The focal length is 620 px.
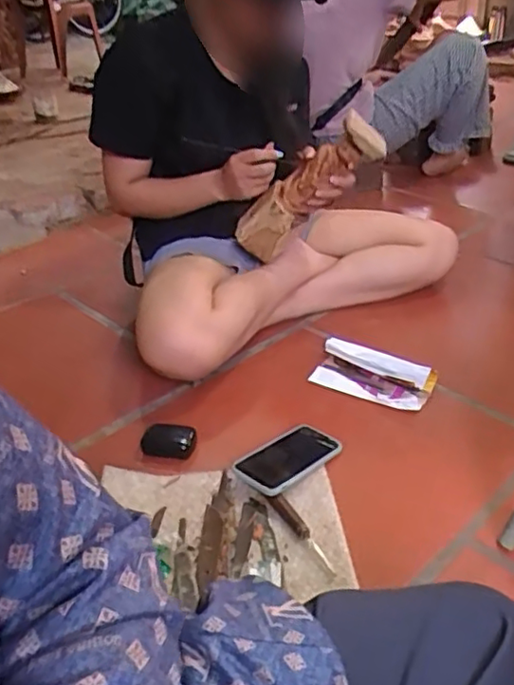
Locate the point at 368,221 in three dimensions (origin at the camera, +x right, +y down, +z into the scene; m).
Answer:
(0.224, -0.241, 1.230)

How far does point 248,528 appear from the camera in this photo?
76.1 cm

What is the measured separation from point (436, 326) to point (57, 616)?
3.279ft

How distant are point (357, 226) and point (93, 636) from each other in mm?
1069

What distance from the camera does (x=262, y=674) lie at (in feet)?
1.210

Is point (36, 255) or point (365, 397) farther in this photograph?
point (36, 255)

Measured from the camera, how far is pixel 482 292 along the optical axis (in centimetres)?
123.7

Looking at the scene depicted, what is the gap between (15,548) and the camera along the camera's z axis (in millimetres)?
258

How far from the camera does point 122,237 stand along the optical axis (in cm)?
160.1

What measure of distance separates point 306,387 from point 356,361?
104mm

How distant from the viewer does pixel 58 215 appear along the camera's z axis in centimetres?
158.9

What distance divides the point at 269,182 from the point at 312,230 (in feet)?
0.729

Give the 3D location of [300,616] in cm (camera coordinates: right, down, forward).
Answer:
(2.9, 18.2, 40.3)

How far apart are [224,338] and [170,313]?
0.289 ft

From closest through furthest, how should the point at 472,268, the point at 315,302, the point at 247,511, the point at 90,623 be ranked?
the point at 90,623, the point at 247,511, the point at 315,302, the point at 472,268

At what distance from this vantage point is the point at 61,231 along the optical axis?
1.564m

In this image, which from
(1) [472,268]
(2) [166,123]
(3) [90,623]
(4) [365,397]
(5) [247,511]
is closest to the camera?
(3) [90,623]

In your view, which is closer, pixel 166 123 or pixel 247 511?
pixel 247 511

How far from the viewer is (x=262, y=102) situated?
3.768ft

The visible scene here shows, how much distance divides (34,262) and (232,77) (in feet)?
2.109

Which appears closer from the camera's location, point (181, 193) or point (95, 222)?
point (181, 193)

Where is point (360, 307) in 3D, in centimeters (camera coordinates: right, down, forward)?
(20.4, -6.7, 119.5)

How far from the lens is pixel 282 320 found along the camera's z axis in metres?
1.168
